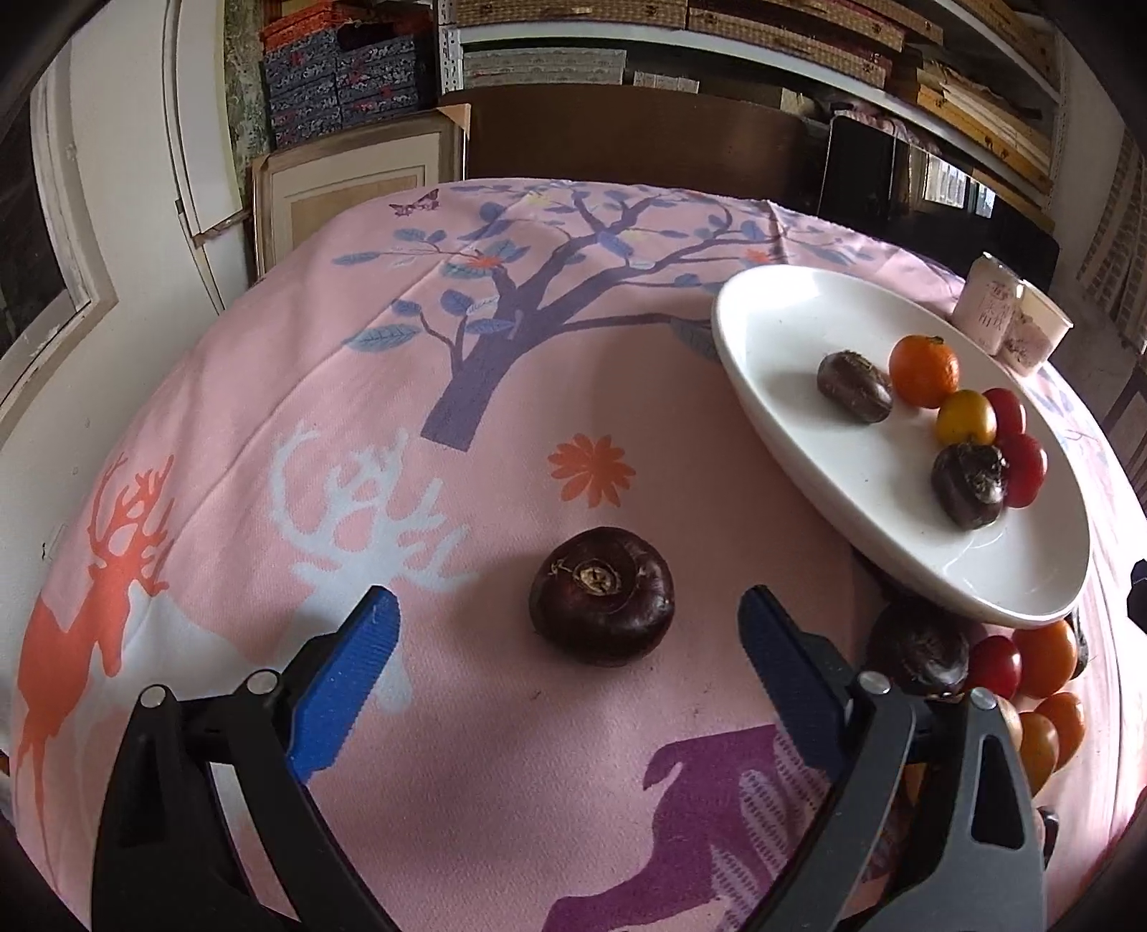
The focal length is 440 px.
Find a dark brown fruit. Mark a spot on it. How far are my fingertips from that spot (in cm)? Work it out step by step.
Where the fingertips would meet: pixel (566, 587), depth ≈ 13.1 cm
Dark brown fruit: pixel (603, 590), depth ≈ 11.8 cm
Forward = object depth − fingertip depth = 11.8 − 13.1 = -1.3 cm
Right of the fingertips ≈ 1.0 cm
Down from the fingertips ≈ -0.2 cm
Straight-line distance = √(forward² + right² + down²) = √((-1.3)² + 1.0² + (-0.2)²) = 1.7 cm
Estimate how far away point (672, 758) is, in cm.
10.2
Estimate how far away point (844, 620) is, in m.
0.126
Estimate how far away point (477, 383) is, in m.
0.199
